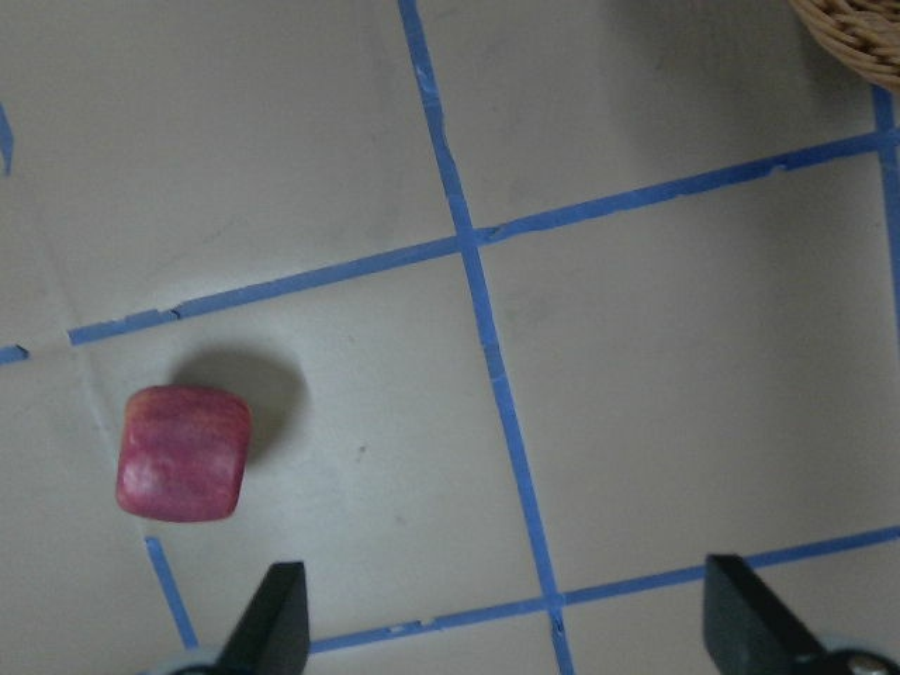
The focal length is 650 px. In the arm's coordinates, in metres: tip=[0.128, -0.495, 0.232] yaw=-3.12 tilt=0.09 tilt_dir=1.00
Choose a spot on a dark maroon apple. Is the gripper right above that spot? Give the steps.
Dark maroon apple: pixel (186, 435)
Where the gripper would land: (493, 370)
Error right in the picture ≈ -0.173 m
Error up in the picture ≈ -0.028 m
Picture right, in the arm's axes = (cos(yaw), sin(yaw)) = (cos(-3.12), sin(-3.12)) = (-1.000, -0.022)
Picture up, in the arm's axes = (-sin(yaw), cos(yaw)) = (0.022, -1.000)
Move = error right × picture right + error up × picture up = -0.173 × (-1.000, -0.022) + (-0.028) × (0.022, -1.000) = (0.172, 0.032) m
New position = tip + move = (0.128, -0.495) + (0.172, 0.032) = (0.300, -0.463) m
Length of the move = √(0.172² + 0.032²) = 0.175 m
Lined up (within 0.02 m)? 0.175 ≥ 0.02, so no
